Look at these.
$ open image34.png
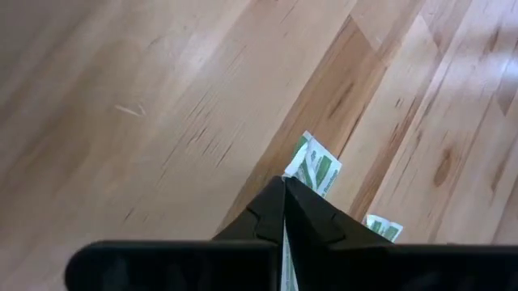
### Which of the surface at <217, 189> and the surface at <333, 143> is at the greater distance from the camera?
surface at <333, 143>

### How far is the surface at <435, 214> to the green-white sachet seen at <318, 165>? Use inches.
5.7

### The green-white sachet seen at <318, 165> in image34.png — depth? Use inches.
5.3

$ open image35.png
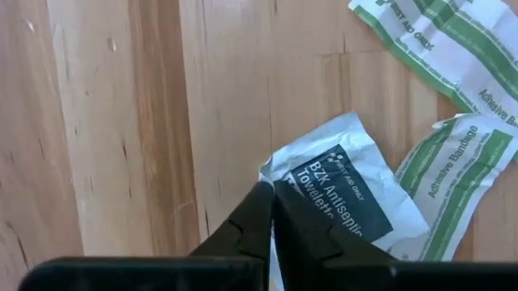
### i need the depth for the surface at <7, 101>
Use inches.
3.0

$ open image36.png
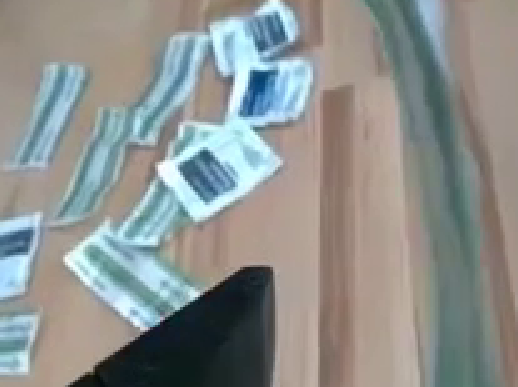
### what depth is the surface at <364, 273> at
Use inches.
14.8

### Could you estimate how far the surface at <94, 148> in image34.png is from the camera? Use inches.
3.3

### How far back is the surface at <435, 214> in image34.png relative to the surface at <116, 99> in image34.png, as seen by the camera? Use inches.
5.0

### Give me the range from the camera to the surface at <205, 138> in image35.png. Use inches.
3.2

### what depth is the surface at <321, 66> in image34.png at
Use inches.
5.1

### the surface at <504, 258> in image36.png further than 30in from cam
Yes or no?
No

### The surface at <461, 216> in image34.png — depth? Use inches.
9.4

